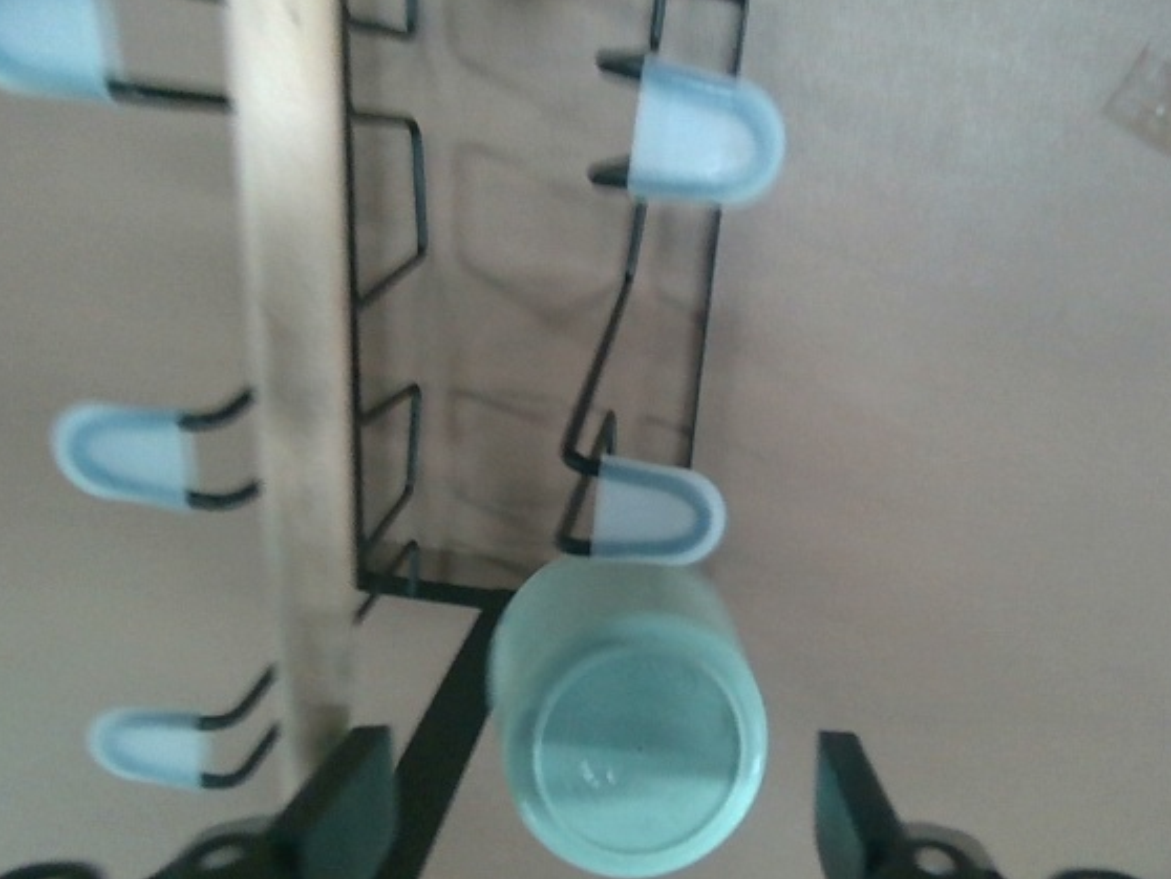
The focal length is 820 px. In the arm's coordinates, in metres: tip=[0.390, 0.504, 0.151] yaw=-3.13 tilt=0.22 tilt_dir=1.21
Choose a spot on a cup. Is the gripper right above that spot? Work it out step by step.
Cup: pixel (630, 722)
Spot straight below the gripper: (621, 714)
Error right in the picture ≈ 0.002 m
Error up in the picture ≈ -0.002 m
Picture right, in the arm's axes = (cos(yaw), sin(yaw)) = (cos(-3.13), sin(-3.13)) = (-1.000, -0.012)
Picture up, in the arm's axes = (-sin(yaw), cos(yaw)) = (0.012, -1.000)
Move = error right × picture right + error up × picture up = 0.002 × (-1.000, -0.012) + (-0.002) × (0.012, -1.000) = (-0.002, 0.002) m
Goal = tip + move = (0.390, 0.504) + (-0.002, 0.002) = (0.388, 0.506) m
Distance to move = √((-0.002)² + 0.002²) = 0.003 m
Lined up (within 0.02 m)? 0.003 < 0.02, so yes
